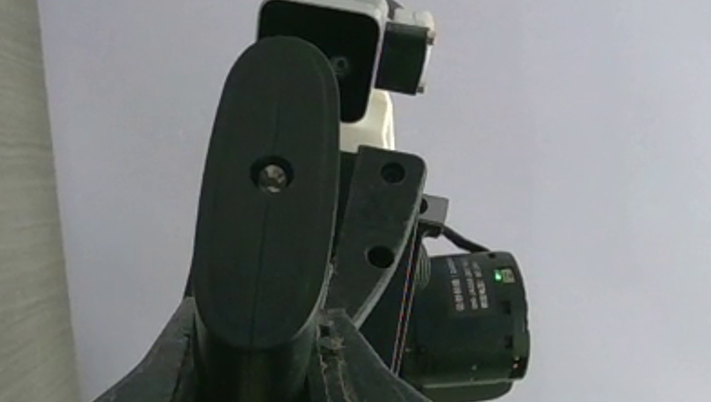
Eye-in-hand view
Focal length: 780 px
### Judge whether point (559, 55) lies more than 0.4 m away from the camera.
Yep.

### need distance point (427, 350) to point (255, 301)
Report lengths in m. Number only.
0.246

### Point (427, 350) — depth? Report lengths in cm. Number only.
32.1

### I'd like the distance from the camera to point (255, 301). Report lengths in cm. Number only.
8.4

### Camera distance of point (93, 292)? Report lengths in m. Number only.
0.823

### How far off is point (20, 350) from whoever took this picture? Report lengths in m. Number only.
0.659

